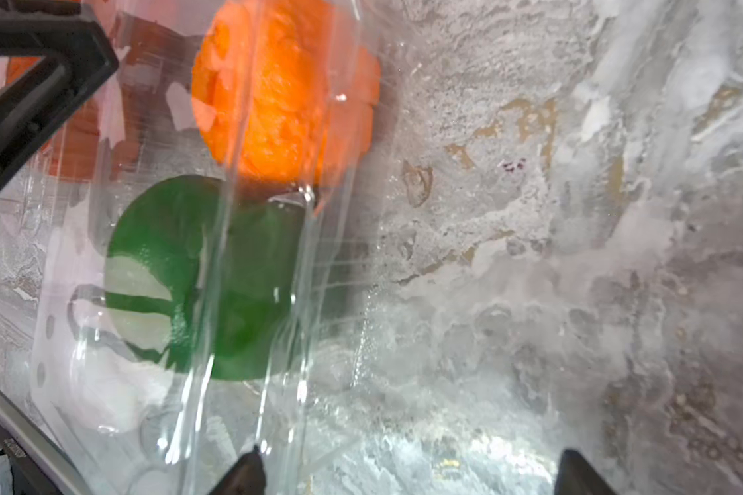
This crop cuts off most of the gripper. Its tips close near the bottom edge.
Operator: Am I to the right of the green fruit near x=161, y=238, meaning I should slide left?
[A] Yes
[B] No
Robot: [A] Yes
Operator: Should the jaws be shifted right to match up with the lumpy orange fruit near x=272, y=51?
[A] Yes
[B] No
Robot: [B] No
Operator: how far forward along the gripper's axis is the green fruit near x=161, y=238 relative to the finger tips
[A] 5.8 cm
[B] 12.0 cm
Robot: [A] 5.8 cm
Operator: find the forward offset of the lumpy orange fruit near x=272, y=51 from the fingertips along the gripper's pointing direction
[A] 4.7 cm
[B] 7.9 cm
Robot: [B] 7.9 cm
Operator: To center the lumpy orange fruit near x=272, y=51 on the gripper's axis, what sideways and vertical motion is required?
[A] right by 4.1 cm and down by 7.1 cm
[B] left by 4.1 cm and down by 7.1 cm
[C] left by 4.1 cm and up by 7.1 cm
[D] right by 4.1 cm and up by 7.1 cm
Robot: [C] left by 4.1 cm and up by 7.1 cm
